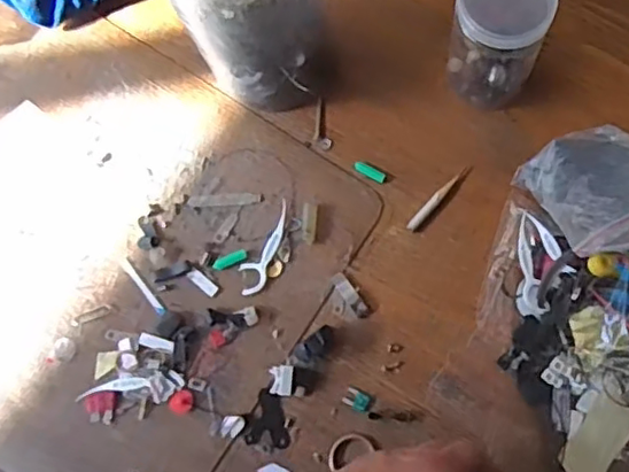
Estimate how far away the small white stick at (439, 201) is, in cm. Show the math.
Opposite edges: (464, 171), (408, 231)
Physical span ≈ 6.2 cm
Apparent span = sqrt((464 - 408)^2 + (231 - 171)^2) = 82 px
Focal length ≈ 700 px
Depth = focal length * physical span / apparent span = 700 * 6.2 / 82 = 52.9 cm
